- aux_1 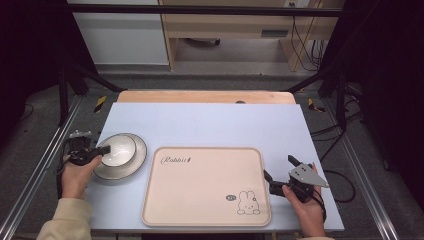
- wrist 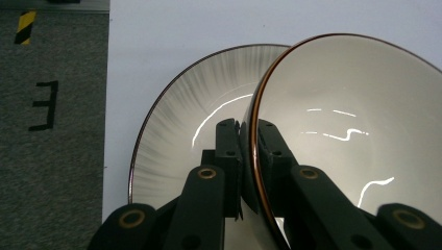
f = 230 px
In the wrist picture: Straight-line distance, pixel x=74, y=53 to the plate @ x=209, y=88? Roughly 37.1 inches in a straight line.
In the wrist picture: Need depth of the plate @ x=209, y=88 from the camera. That's 5.9 inches.
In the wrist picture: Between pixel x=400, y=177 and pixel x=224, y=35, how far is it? The distance is about 6.5 inches.
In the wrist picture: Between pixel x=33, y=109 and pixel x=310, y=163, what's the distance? 36.0 inches
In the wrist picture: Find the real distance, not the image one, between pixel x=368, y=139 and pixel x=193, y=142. The distance is about 4.4 inches.
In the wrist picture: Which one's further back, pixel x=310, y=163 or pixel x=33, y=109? Pixel x=33, y=109 is farther.
